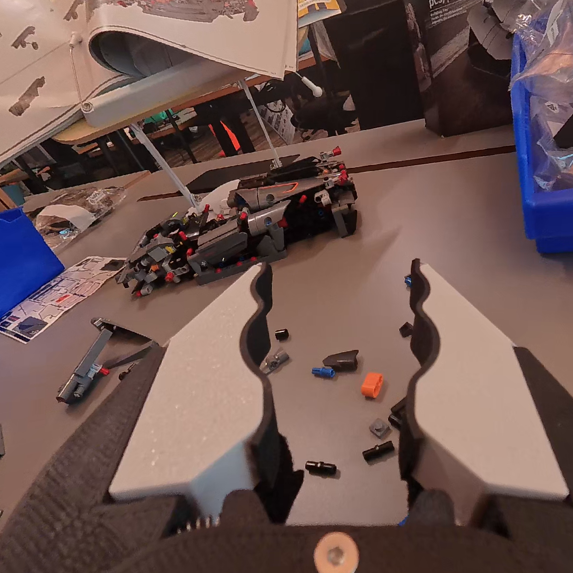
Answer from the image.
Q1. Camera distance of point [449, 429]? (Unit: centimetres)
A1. 6.6 cm

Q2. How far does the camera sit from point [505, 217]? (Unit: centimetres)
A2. 28.9 cm

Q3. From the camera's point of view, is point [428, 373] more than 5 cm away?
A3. yes

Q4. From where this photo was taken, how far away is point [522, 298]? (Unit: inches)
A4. 8.5 in

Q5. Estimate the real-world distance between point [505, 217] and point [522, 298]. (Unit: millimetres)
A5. 104 mm

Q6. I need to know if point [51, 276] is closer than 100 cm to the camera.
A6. yes

